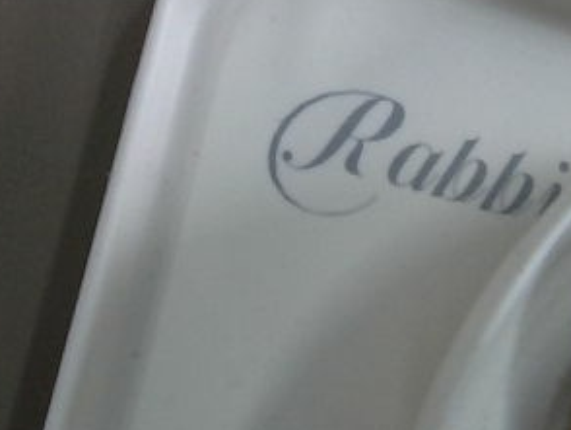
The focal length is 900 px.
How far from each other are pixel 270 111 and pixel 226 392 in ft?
0.187

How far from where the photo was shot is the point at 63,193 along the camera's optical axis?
0.175 meters

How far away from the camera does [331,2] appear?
7.43 inches

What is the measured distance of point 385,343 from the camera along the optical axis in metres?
0.190

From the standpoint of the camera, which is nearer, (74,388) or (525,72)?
(74,388)

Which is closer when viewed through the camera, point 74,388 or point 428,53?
point 74,388

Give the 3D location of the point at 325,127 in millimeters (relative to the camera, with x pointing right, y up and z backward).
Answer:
(8, 18, -188)

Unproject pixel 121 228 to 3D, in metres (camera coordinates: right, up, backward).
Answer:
(-0.031, -0.003, -0.175)

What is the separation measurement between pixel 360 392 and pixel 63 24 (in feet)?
0.310

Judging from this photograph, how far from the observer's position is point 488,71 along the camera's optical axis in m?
0.197

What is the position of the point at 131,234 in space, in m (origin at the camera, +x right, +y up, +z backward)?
(-0.030, -0.004, -0.176)

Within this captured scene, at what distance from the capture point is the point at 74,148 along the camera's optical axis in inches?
6.90

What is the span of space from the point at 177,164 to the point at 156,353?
37 mm

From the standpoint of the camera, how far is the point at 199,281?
180mm

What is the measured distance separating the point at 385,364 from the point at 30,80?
3.60 inches

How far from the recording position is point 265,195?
184 millimetres

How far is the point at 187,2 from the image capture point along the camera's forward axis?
17.9cm

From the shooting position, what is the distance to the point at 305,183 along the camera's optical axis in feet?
0.612

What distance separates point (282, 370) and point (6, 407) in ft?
0.174

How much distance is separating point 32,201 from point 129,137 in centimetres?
2.2

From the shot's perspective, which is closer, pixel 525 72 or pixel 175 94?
pixel 175 94
